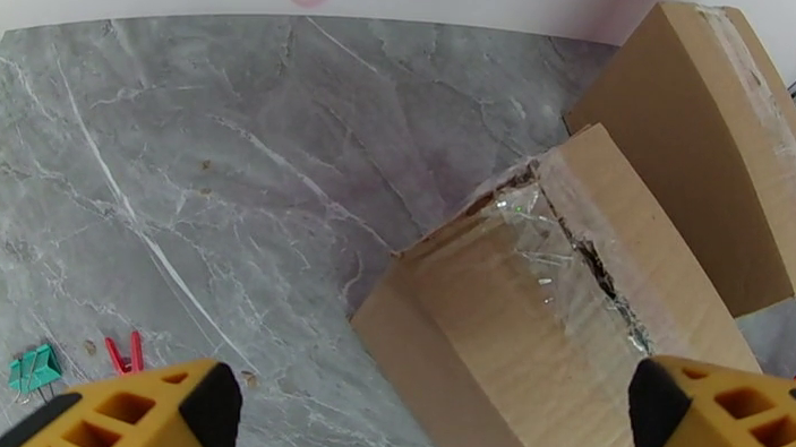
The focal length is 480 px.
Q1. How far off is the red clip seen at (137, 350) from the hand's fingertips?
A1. Roughly 11.0 inches.

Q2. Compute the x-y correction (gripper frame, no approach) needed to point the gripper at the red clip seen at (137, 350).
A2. Left 8.2 inches, down 6.0 inches.

